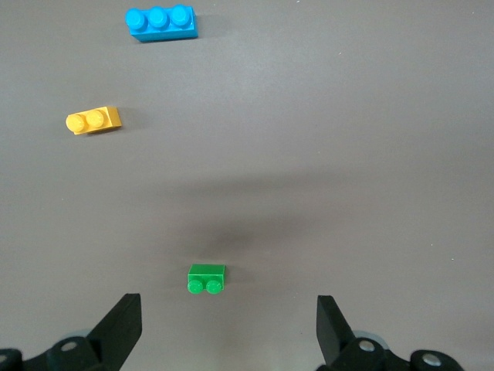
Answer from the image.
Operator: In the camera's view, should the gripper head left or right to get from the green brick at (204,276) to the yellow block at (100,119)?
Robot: left
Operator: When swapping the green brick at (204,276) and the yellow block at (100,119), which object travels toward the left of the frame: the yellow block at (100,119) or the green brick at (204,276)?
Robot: the green brick
